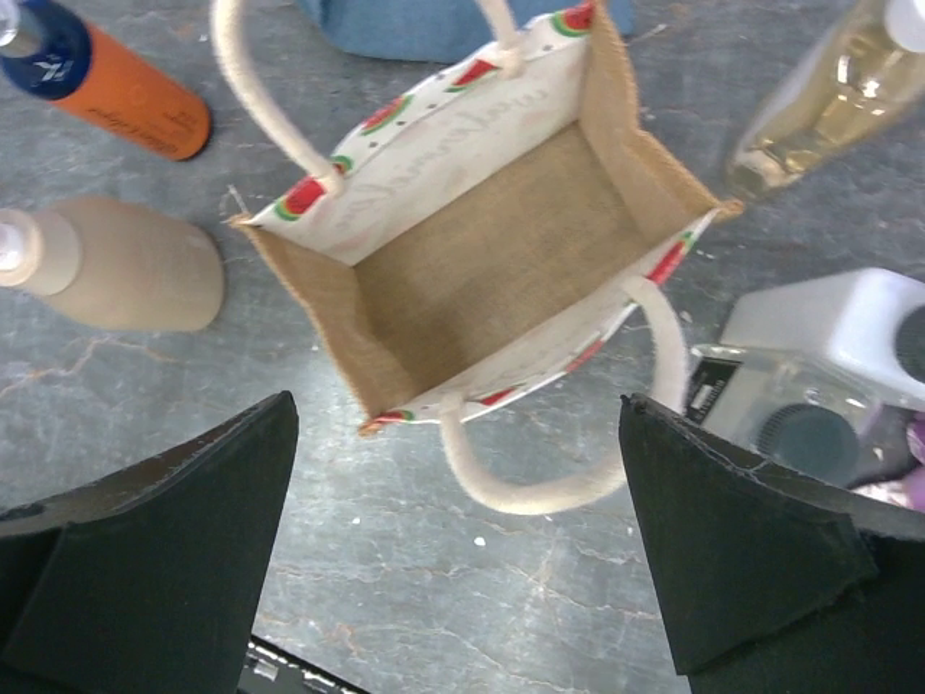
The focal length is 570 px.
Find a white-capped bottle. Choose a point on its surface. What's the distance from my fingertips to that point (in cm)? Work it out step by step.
Where the fingertips would meet: at (455, 412), depth ≈ 14.9 cm
White-capped bottle: at (120, 266), depth ≈ 34.0 cm
Ahead = object depth - fingertip depth = 34.0 - 14.9 = 19.1 cm
Right of the fingertips ≈ -20.6 cm
Down from the fingertips ≈ -6.7 cm
Straight-line distance = √(ahead² + right² + down²) = √(19.1² + (-20.6)² + (-6.7)²) = 28.9 cm
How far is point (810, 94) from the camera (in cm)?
26.6
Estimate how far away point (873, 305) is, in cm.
23.8
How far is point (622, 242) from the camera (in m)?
0.41
